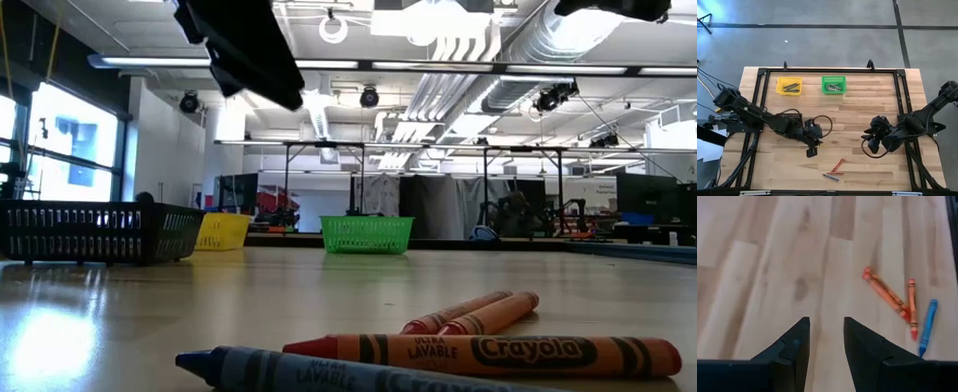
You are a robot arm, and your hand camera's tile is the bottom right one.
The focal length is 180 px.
Looking at the point at [928, 364] and the point at [879, 228], the one further back is the point at [879, 228].
The point at [841, 329] and the point at [949, 232] differ in depth, and the closer of them is the point at [841, 329].
From the lens, the crayons located at [893, 297] is about 265 millimetres away.
Measured in 3D, the distance from the point at [841, 329] to the crayons located at [893, 297] is 92 millimetres.
From the lens, the point at [698, 247] is about 230 millimetres away.
Looking through the camera, the point at [801, 223] is about 281 millimetres away.
